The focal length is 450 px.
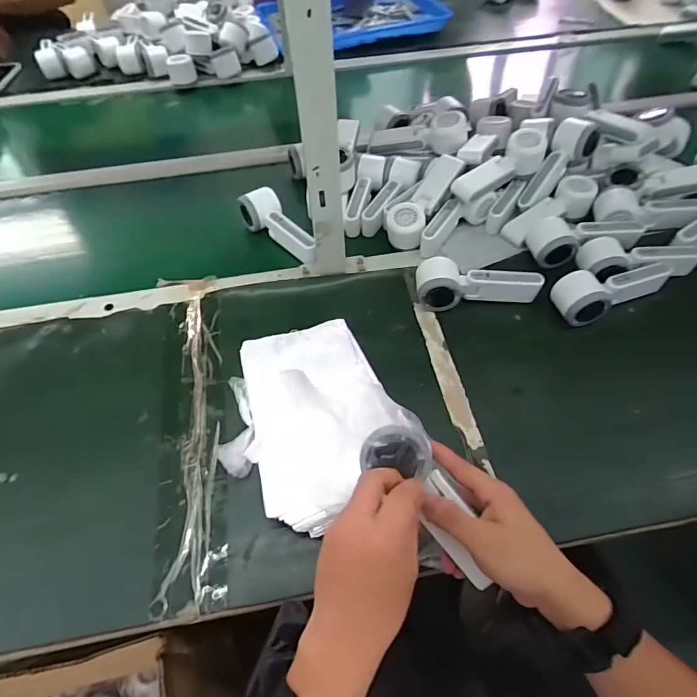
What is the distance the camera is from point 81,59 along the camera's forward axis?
105.7 cm

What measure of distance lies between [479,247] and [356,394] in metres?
0.438

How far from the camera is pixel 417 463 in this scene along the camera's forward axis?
36.8 centimetres

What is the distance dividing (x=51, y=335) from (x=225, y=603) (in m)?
0.431

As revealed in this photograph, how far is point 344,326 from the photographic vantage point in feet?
1.863

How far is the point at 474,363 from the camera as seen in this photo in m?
0.664

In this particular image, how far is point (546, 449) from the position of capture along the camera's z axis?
1.756ft

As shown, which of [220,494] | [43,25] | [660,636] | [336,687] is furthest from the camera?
[43,25]

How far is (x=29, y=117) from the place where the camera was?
147.9 cm

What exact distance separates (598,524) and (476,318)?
0.990 ft

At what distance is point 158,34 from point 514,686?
1.370 m

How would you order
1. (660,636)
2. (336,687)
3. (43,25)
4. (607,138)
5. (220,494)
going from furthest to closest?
(43,25), (660,636), (607,138), (220,494), (336,687)

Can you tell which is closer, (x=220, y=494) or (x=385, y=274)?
(x=220, y=494)

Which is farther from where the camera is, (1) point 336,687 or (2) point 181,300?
(2) point 181,300

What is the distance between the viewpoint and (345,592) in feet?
1.022

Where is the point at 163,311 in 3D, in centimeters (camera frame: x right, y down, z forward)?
(-26.4, -5.2, 64.2)

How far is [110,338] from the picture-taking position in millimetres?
617

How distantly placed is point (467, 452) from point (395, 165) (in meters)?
0.488

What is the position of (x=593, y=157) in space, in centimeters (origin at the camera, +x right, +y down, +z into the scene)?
(40.1, -31.3, 73.9)

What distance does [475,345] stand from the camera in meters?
0.659

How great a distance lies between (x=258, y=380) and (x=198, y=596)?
0.739 feet

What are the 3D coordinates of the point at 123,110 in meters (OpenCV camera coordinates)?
(-0.762, -0.806, 1.529)

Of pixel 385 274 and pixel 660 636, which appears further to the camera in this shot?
pixel 660 636
